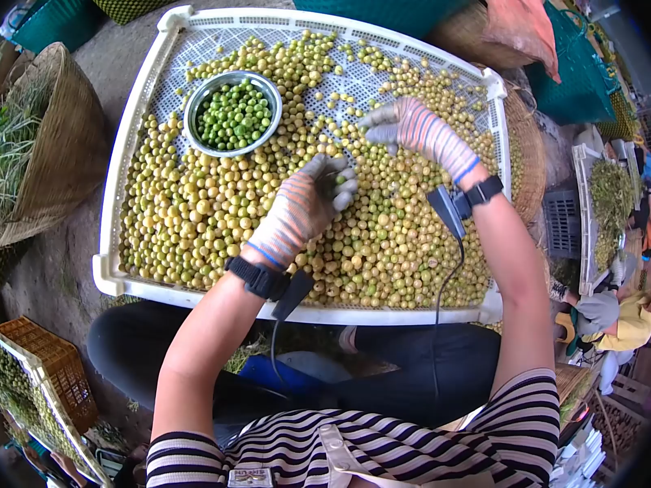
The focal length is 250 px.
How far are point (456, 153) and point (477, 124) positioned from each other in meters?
0.34

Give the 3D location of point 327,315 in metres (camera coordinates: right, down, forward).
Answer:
(0.003, 0.114, 0.390)

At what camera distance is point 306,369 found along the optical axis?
520 mm

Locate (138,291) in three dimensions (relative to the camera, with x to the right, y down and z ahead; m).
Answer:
(-0.307, 0.081, 0.323)

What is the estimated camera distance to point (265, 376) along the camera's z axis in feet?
1.60

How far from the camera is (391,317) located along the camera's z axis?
407 mm

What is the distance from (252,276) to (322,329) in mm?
500

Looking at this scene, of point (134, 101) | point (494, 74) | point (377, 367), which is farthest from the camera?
point (377, 367)

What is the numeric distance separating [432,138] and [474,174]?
0.07 m

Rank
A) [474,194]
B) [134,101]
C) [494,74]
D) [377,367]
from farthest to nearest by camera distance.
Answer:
1. [377,367]
2. [494,74]
3. [134,101]
4. [474,194]

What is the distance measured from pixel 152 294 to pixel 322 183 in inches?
12.67

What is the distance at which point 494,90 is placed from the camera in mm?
436

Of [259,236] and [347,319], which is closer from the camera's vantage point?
[259,236]

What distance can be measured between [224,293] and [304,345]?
49.1cm

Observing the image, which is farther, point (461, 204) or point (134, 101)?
point (134, 101)

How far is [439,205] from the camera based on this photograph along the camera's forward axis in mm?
289

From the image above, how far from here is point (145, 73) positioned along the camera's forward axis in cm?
29.9

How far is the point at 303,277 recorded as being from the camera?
319 millimetres

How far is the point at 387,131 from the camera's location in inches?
11.90

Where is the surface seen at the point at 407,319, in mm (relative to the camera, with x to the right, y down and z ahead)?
(144, 131, 408)

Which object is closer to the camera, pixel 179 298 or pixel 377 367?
pixel 179 298

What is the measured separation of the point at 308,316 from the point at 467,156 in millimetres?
323

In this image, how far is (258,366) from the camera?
1.625 feet
